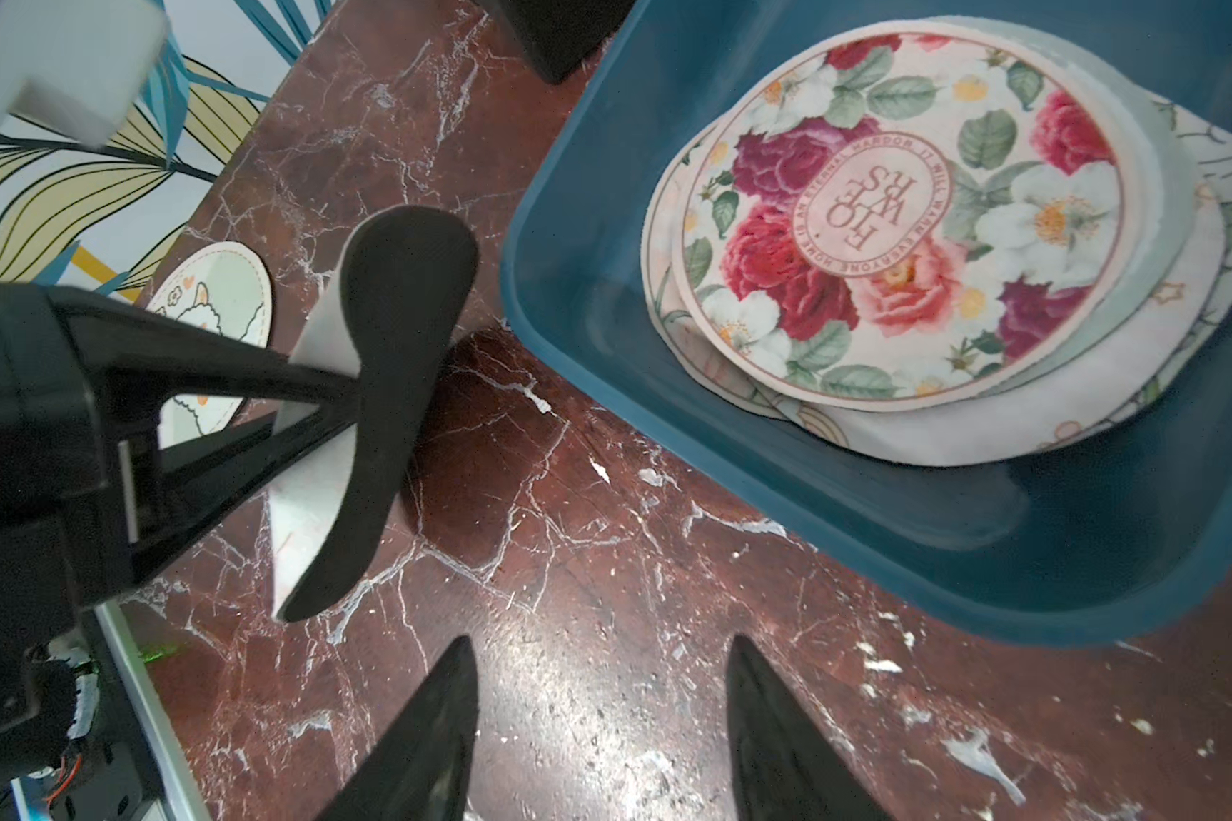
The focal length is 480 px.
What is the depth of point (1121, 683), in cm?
16.9
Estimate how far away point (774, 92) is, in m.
0.250
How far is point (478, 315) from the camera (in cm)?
30.6
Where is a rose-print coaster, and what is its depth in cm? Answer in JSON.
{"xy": [844, 293], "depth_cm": 21.0}
